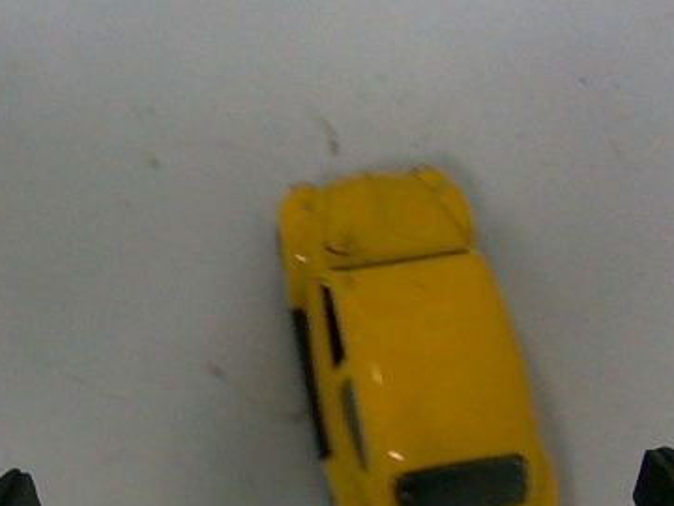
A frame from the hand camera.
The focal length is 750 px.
Of the surface at (470, 150) and the surface at (58, 238), the more distant from the viewpoint is the surface at (470, 150).
Judging by eye, the surface at (236, 383) is 17.8 cm from the camera.
Looking at the surface at (345, 184) and the surface at (227, 36), what sits nearer the lens is the surface at (345, 184).
Between the surface at (236, 383) and the surface at (2, 197), the distance is 8.4 cm.
Between the surface at (58, 238) and the surface at (160, 370), the distance is 4.7 cm.
